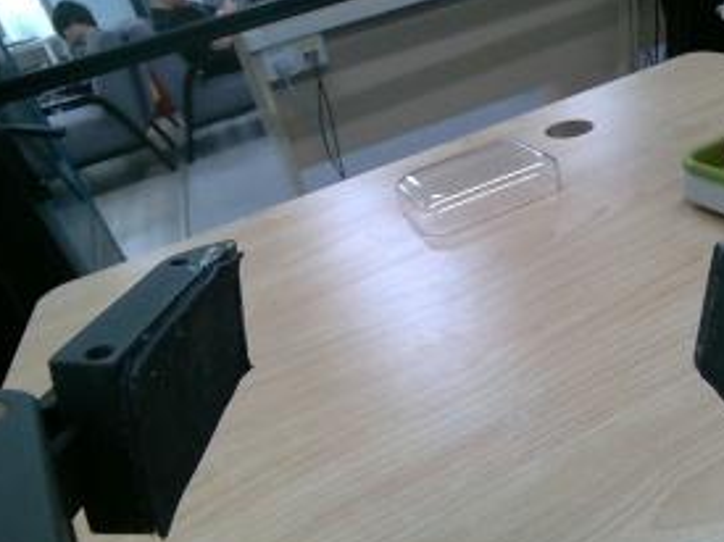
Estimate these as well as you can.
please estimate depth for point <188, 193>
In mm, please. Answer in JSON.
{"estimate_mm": 2781}
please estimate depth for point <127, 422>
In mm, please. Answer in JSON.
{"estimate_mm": 67}
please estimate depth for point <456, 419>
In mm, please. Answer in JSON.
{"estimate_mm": 300}
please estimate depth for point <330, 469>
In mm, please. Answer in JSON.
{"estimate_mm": 297}
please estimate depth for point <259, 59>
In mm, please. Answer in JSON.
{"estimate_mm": 1489}
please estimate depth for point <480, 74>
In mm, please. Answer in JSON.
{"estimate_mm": 1617}
